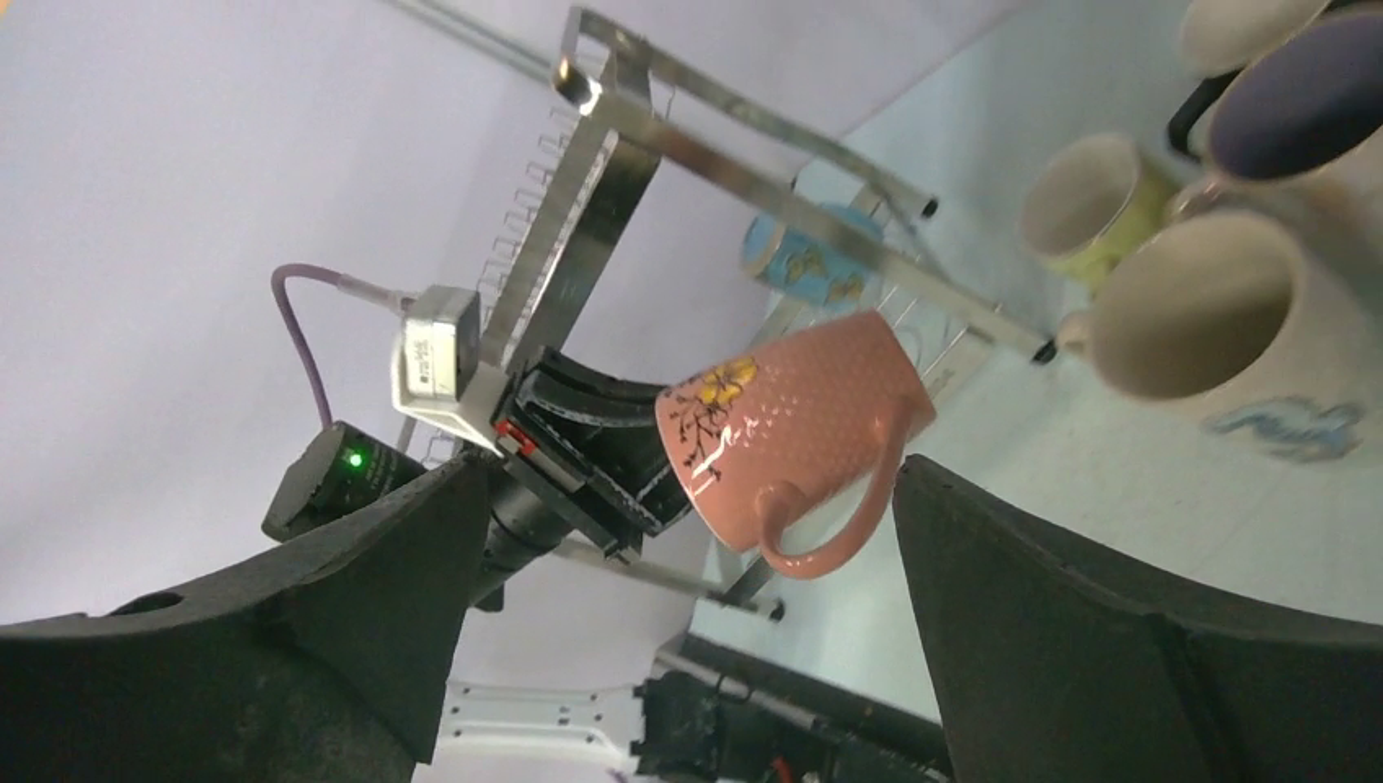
Operator: Can you estimate how wide the orange mug at (799, 416) actually is? Give it in cm. Just the number.
Robot: 10.2
Operator: How far from the camera would you say the blue mug at (795, 265) is? Give it in cm. Just the number.
Robot: 69.3
